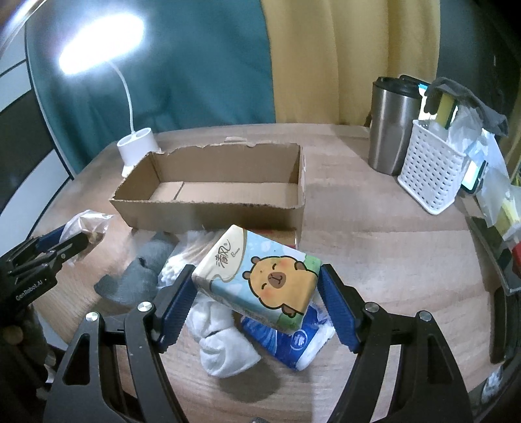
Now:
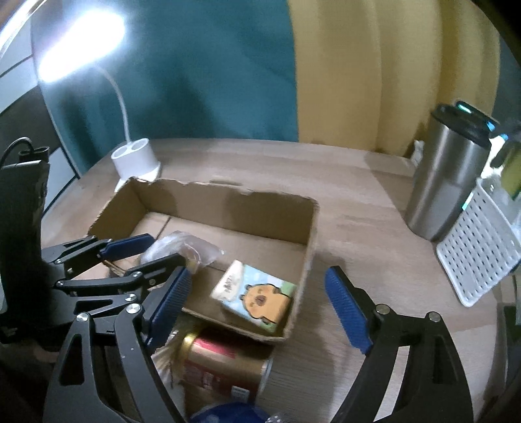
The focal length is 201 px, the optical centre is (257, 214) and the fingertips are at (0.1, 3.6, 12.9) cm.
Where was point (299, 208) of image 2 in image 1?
[289, 152]
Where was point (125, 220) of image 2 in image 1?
[144, 189]
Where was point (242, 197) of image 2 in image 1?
[248, 150]
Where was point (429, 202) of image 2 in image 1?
[383, 143]
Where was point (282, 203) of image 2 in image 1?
[277, 150]
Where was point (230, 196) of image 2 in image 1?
[238, 151]
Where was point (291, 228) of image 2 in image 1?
[285, 169]
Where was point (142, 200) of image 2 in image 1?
[157, 171]
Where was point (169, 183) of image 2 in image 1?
[187, 149]
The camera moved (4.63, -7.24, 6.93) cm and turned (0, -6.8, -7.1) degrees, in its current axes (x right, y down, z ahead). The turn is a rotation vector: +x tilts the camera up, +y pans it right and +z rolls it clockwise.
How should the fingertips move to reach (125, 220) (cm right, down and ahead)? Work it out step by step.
In image 1: (144, 189)
Lens distortion: too large to triangulate
Estimated depth: about 25.0 cm
Right of the camera: about -19.4 cm
Down from the camera: about 0.9 cm
From the fingertips = (right, down, depth) - fingertips = (-19.4, 0.9, 25.0) - (0.1, 3.6, 12.9) = (-19.5, -2.7, 12.1) cm
Between the fingers? no
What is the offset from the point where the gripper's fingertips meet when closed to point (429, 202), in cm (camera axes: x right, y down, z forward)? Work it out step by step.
In image 1: (383, 143)
Lens distortion: too large to triangulate
Estimated depth: about 17.0 cm
Right of the camera: about 20.2 cm
Down from the camera: about -1.4 cm
From the fingertips = (right, down, depth) - fingertips = (20.2, -1.4, 17.0) - (0.1, 3.6, 12.9) = (20.1, -5.0, 4.1) cm
Between the fingers? no
